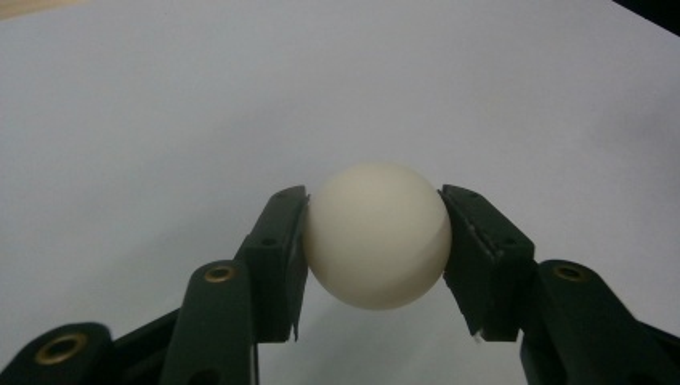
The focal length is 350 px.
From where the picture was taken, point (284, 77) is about 0.237 m away.
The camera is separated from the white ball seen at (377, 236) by 0.071 m.
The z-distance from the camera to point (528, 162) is 0.228 m.
